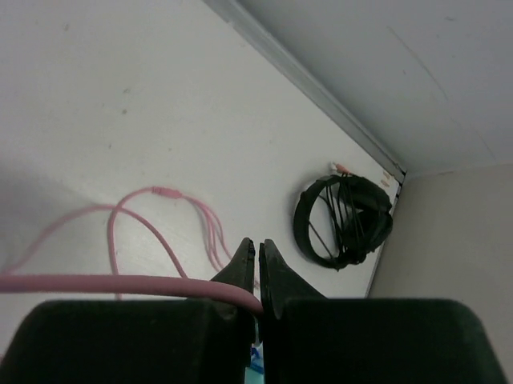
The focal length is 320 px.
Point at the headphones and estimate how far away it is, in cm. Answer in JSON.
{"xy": [365, 227], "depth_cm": 53.6}
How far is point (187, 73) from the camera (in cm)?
43.3
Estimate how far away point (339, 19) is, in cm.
47.7
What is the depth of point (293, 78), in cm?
55.0
